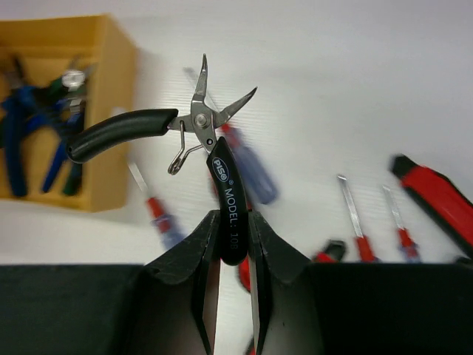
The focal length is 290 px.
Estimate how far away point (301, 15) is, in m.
0.30
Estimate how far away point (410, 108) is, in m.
0.28
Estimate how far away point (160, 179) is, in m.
0.32
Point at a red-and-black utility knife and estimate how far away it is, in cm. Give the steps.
Position in the image: (429, 188)
Opposite edges: (426, 213), (455, 186)
Span in the image = sqrt((455 - 426)^2 + (213 - 186)^2) = 40 px
True span: about 3.3 cm
Depth = focal length * true span / span in the image = 290 * 3.3 / 40 = 23.9 cm
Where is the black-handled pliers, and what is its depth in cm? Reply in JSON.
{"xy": [142, 123], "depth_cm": 12.4}
